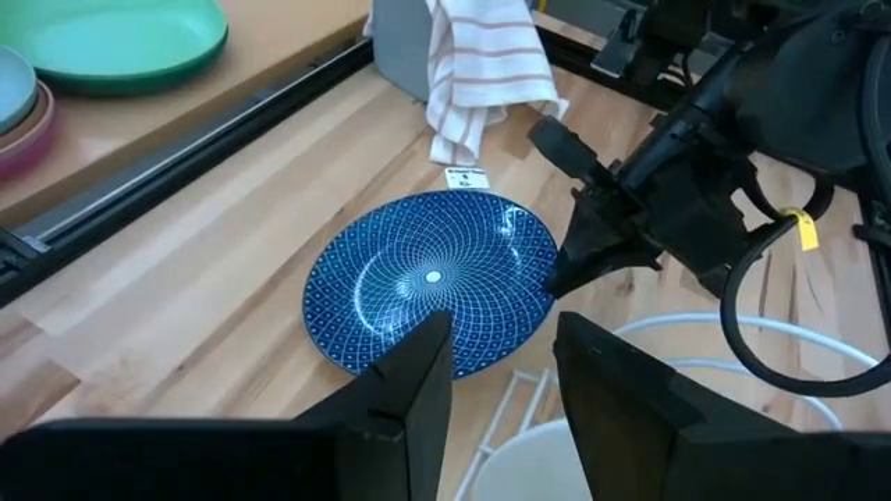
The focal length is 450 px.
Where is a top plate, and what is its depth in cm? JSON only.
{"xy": [25, 82], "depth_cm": 42.4}
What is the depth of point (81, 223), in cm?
37.9
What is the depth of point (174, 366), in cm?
33.8
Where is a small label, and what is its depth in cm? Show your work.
Location: (465, 178)
Endpoints: (447, 178), (486, 178)
Apparent size = 486 - 447 = 39 px
Real size ≈ 4.7 cm
Distance from the camera = focal length × real size / apparent size = 450 × 4.7 / 39 = 54.2 cm
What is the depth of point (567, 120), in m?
0.651
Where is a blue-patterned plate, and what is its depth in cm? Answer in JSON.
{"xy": [450, 251], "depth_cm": 41.9}
